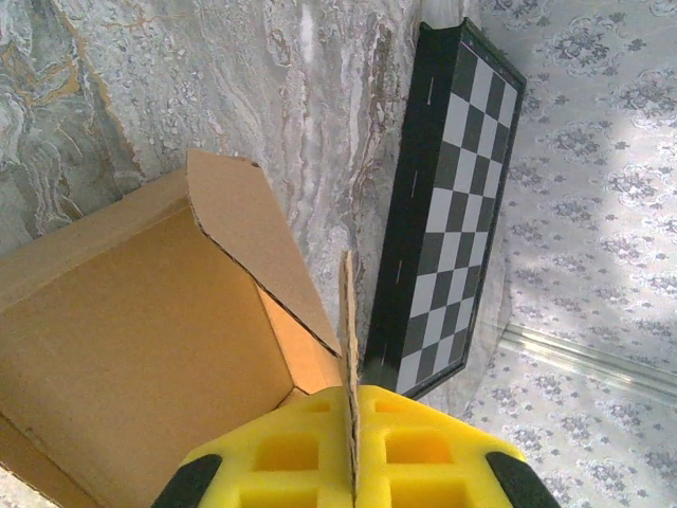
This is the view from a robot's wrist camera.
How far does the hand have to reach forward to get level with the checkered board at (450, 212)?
Still 31 cm.
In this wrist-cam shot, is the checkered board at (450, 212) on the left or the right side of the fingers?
My answer: right.
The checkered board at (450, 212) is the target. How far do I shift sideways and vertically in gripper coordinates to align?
The gripper should go 10 cm right and 6 cm down.
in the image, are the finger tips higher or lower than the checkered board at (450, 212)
The finger tips are lower in the image.
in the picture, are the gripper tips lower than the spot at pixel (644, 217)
Yes.
